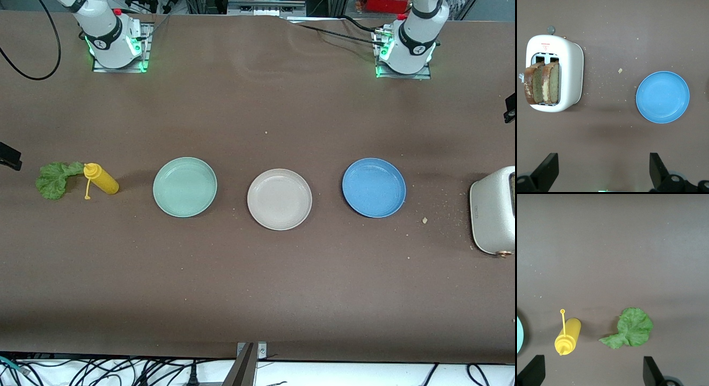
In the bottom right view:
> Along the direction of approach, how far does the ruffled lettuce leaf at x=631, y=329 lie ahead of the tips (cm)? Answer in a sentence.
The ruffled lettuce leaf at x=631, y=329 lies ahead of the gripper tips, along the gripper axis, by 34.5 cm.
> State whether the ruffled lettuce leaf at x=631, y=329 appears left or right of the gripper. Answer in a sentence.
From the hand's current position, the ruffled lettuce leaf at x=631, y=329 is to the right.
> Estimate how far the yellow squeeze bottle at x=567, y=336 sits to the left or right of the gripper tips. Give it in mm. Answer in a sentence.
The lateral shift required before the jaws line up with the yellow squeeze bottle at x=567, y=336 is 76 mm to the left.
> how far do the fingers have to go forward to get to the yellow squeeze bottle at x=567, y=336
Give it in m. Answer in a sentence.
Along the gripper's pointing direction, the yellow squeeze bottle at x=567, y=336 lies ahead of the fingertips by 0.213 m.
